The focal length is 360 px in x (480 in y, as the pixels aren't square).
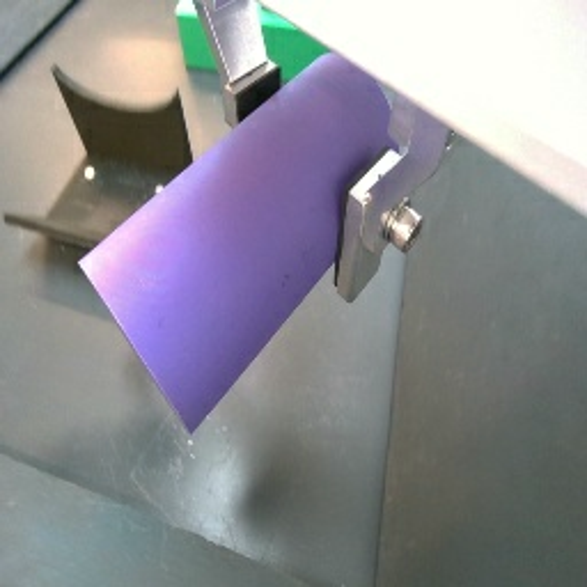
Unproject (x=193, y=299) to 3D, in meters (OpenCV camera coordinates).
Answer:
(-0.026, 0.001, 0.099)

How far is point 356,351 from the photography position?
274 mm

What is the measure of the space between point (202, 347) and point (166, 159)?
0.277 meters

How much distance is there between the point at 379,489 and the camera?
0.232 metres

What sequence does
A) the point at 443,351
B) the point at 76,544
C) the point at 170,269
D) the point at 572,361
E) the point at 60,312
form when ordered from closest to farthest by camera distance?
the point at 170,269
the point at 572,361
the point at 76,544
the point at 443,351
the point at 60,312

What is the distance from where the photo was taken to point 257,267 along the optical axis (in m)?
0.108

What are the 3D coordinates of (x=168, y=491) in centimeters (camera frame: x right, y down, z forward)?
(-7.7, 9.7, 23.3)

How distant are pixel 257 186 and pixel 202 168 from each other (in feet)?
0.063

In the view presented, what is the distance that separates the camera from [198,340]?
10.0cm

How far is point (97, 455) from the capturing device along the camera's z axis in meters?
0.243

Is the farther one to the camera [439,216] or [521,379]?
[439,216]

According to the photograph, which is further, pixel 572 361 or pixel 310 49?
pixel 310 49

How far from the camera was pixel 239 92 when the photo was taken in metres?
0.133

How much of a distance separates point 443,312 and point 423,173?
0.543ft

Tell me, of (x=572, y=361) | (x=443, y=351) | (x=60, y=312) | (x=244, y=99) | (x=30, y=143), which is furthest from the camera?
(x=30, y=143)

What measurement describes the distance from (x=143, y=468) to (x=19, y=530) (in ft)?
0.222

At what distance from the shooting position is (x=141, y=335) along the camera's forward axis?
3.67 inches

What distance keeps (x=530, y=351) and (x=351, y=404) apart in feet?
0.371

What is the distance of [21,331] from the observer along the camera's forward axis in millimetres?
285

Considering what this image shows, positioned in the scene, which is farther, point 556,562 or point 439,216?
point 439,216

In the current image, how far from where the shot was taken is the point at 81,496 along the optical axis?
21.8 cm

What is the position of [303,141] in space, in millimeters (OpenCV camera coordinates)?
(6, -38, 120)

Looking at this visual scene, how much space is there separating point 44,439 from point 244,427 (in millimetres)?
140
